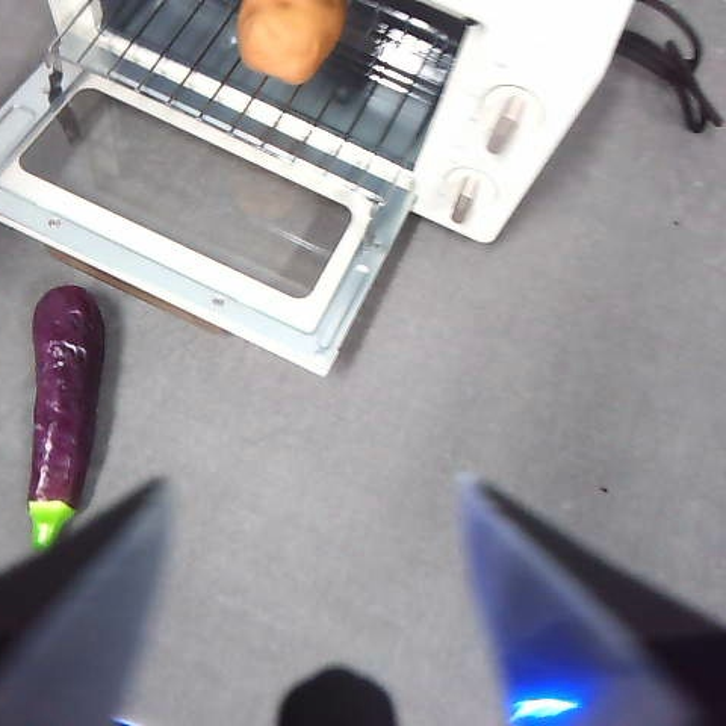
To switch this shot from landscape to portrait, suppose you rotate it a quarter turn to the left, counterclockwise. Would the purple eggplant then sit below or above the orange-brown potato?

below

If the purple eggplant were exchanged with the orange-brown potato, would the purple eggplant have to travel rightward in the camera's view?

yes

